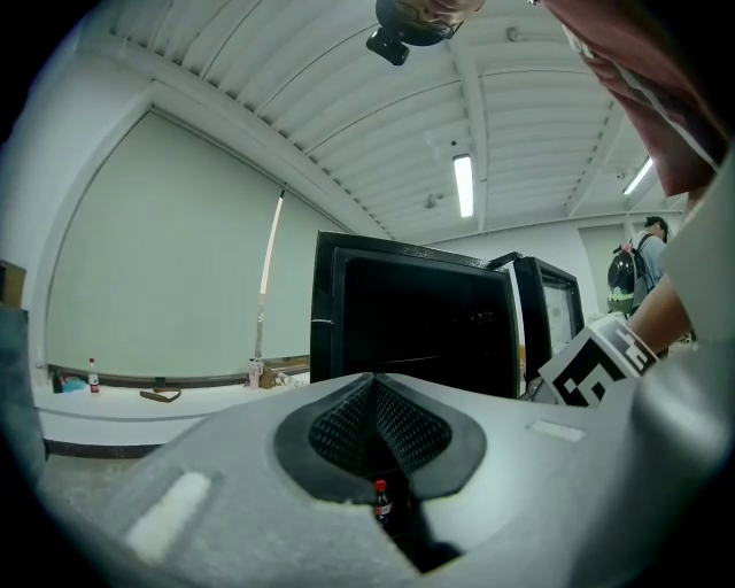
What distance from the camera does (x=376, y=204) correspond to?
102.79 inches

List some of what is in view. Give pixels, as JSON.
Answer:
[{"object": "red-capped bottle", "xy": [93, 376]}]

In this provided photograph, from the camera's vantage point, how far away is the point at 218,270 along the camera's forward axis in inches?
45.71

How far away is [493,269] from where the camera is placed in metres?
0.289

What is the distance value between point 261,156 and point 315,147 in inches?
23.64

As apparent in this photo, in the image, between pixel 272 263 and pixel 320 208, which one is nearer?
pixel 272 263

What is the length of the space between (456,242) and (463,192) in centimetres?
155.4

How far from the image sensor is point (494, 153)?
1.455m

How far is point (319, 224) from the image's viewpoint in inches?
87.65

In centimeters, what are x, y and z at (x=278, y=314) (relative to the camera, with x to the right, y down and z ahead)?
(-91.0, 23.4, 163.2)

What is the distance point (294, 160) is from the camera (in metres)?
1.555

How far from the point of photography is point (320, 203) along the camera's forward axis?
216.2 cm

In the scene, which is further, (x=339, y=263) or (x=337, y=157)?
(x=337, y=157)

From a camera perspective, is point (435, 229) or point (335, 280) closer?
point (335, 280)

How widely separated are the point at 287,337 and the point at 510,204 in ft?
12.456

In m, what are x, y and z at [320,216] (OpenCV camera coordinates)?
(-0.659, -1.033, 2.250)

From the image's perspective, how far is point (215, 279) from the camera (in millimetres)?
1134

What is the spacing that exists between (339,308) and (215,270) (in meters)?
1.552
